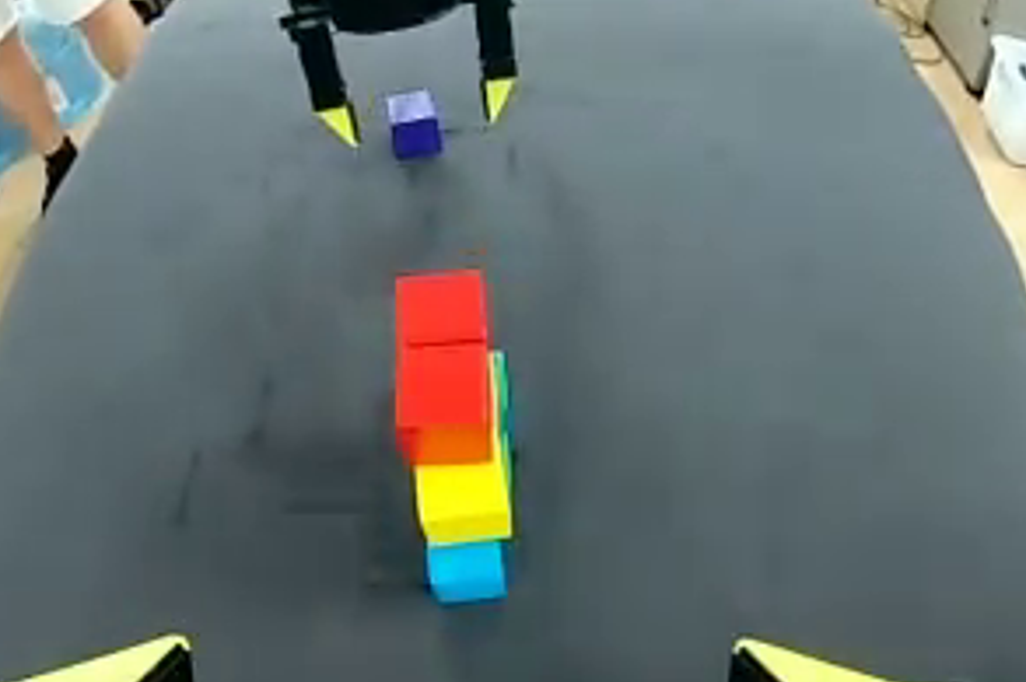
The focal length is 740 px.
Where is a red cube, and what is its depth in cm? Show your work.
Location: (442, 382)
Endpoints: (444, 344), (444, 463)
Size in pixels = 463 - 344 = 119 px
Real size ~ 3.9 cm
Distance from the camera = focal length * real size / size in pixels = 740 * 3.9 / 119 = 24.3 cm
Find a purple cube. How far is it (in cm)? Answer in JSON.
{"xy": [411, 113], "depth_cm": 44.9}
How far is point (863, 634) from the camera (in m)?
0.28
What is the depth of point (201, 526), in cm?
34.5
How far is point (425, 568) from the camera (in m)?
0.33
